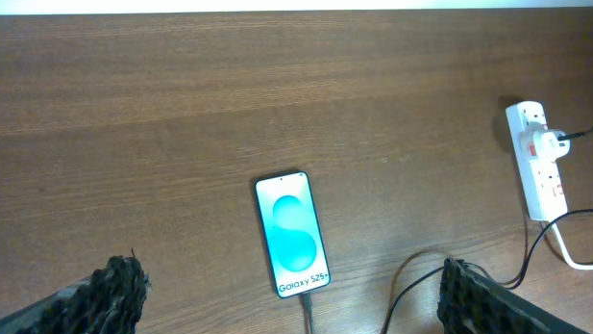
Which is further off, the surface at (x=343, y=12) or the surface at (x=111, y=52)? the surface at (x=343, y=12)
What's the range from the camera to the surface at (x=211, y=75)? about 43.1 centimetres
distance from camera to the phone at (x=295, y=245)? about 41.8 centimetres
